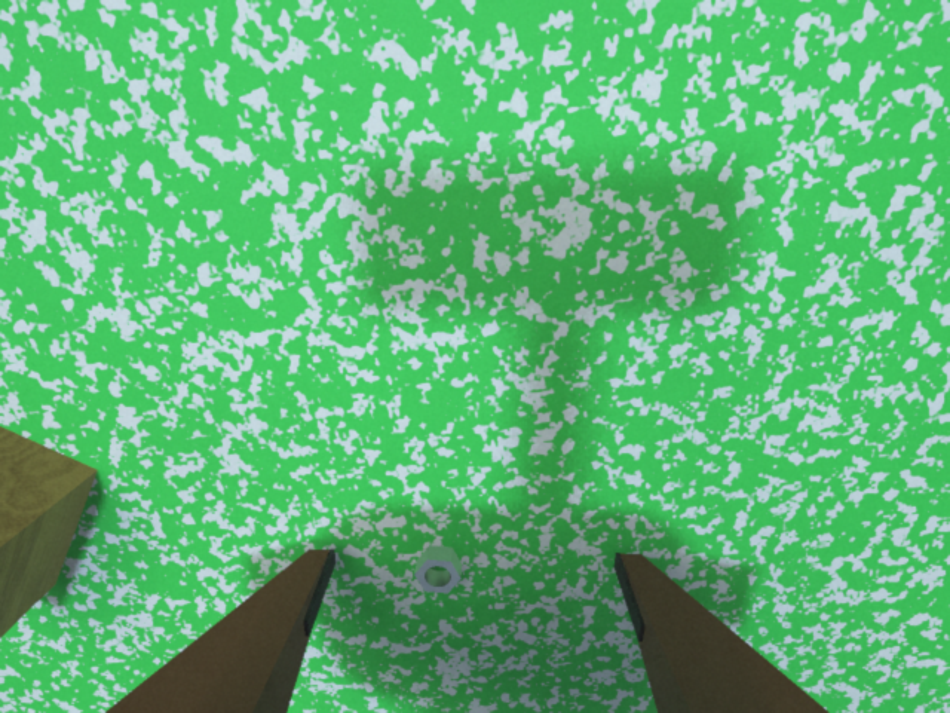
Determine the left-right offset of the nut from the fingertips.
Left 1.0 cm.
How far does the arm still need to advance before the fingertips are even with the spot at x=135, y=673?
About 0.5 cm.
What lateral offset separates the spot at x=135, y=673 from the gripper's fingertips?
Left 9.4 cm.
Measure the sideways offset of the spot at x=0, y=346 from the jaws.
Left 10.1 cm.
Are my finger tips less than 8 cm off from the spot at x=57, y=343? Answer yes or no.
No.
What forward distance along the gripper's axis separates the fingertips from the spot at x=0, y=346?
About 0.5 cm.
